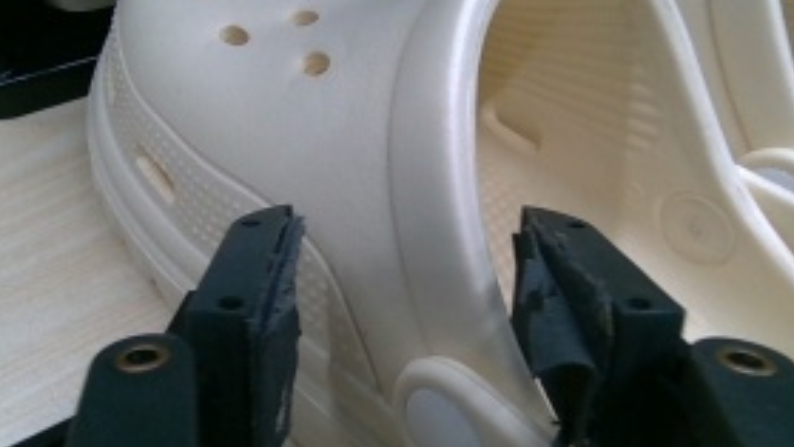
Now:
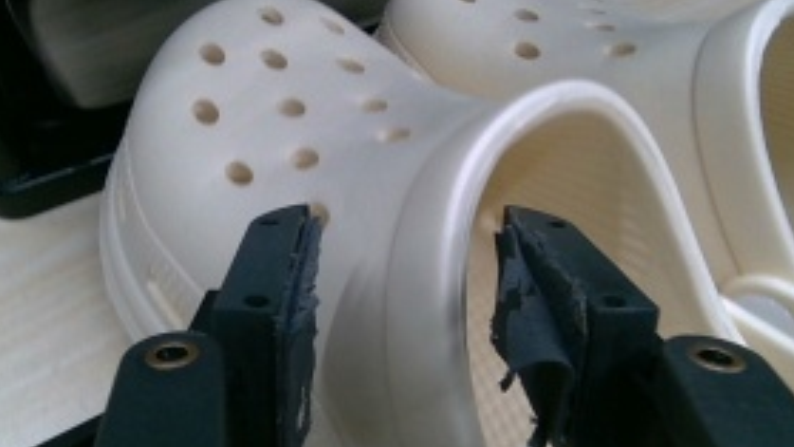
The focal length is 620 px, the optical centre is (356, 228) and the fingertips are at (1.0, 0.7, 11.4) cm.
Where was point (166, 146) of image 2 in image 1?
[158, 13]
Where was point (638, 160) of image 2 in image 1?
[652, 9]
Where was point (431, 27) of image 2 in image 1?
out of view
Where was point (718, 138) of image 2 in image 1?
[732, 5]
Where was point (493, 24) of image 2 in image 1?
out of view
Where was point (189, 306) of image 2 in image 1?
[182, 175]
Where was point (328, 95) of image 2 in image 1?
out of view
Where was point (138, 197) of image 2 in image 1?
[127, 67]
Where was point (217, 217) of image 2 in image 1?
[212, 76]
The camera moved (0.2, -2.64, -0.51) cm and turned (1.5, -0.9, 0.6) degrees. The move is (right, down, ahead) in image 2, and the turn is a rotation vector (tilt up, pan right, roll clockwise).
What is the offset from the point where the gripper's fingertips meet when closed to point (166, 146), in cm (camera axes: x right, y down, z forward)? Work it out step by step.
Match in image 1: (158, 13)
Lens distortion: small
Without the rotation = (158, 13) rotated by (-1.5, 0.9, -0.6) degrees = (168, 34)
Shift in y = 34 - 146 = -112 px
Pixels from centre = 34 - 228 = -194 px
Depth = (focal length * move down - pixels from centre * move ahead) / shift = (620 * (-2.64) - (-194) * (-0.51)) / (-112) = (-1636.8 - 98.94) / (-112) = -1735.74 / (-112) = 15.5 cm
Right of the camera = (x - centre x) * depth / focal length = (166 - 356) * 15.5 / 620 = -4.8 cm
Down from the camera = (y - centre y) * depth / focal length = (146 - 228) * 15.5 / 620 = -2.0 cm
From the fingertips = (right, down, depth) - fingertips = (-4.8, -2.0, 15.5) - (1.0, 0.7, 11.4) = (-5.8, -2.7, 4.1) cm
Between the fingers? no
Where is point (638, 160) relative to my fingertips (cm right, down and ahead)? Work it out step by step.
Match in image 1: (652, 9)
Lens distortion: small
Without the rotation = (652, 9) rotated by (-1.5, 0.9, -0.6) degrees = (659, 22)
Shift in y = 22 - 160 = -138 px
Pixels from centre = 22 - 228 = -206 px
Depth = (focal length * move down - pixels from centre * move ahead) / shift = (620 * (-2.64) - (-206) * (-0.51)) / (-138) = (-1636.8 - 105.06) / (-138) = -1741.86 / (-138) = 12.6 cm
Right of the camera = (x - centre x) * depth / focal length = (638 - 356) * 12.6 / 620 = 5.7 cm
Down from the camera = (y - centre y) * depth / focal length = (160 - 228) * 12.6 / 620 = -1.4 cm
From the fingertips = (right, down, depth) - fingertips = (5.7, -1.4, 12.6) - (1.0, 0.7, 11.4) = (4.7, -2.1, 1.2) cm
Between the fingers? no
